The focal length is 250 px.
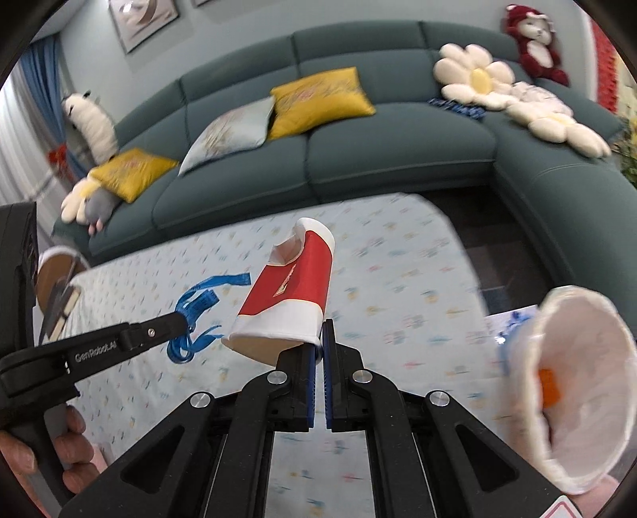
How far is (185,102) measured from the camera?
1.09 metres

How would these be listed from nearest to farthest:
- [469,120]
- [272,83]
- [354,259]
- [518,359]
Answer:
[518,359] → [354,259] → [469,120] → [272,83]

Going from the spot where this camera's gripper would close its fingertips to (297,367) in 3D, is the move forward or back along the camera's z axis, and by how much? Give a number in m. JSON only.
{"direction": "back", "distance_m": 0.040}

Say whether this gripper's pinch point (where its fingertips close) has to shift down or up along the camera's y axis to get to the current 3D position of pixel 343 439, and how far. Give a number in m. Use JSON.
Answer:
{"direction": "down", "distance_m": 0.130}

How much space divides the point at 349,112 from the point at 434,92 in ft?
1.81

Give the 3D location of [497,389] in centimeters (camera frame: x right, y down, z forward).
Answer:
(18.2, 12.4, 18.2)

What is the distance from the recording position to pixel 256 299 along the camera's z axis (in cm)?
14.0

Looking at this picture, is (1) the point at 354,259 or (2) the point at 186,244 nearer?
(1) the point at 354,259

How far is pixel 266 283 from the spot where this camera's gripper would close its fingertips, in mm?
48

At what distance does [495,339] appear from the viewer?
0.22m

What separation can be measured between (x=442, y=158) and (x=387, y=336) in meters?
0.70

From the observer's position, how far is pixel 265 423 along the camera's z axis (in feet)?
0.20

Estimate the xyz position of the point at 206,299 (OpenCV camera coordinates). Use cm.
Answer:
(-8.8, 2.4, 17.7)

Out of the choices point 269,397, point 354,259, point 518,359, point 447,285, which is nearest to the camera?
point 269,397

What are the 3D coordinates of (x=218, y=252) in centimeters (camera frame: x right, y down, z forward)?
(-18.9, -2.8, 43.3)

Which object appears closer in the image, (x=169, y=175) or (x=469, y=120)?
(x=469, y=120)

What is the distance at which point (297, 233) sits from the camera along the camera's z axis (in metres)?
0.16

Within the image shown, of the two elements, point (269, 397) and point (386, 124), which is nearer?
point (269, 397)

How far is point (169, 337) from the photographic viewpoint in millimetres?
141

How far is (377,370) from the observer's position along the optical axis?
23.7 cm

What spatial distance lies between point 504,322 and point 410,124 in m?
0.69

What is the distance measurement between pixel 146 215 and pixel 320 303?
3.682 ft

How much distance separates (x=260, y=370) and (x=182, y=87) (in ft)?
5.29

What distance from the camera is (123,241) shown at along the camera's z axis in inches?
36.09

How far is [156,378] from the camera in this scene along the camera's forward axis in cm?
28.2

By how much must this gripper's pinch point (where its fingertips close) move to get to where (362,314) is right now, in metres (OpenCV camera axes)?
(0.049, 0.018, 0.156)

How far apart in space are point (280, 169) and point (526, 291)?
38.00 inches
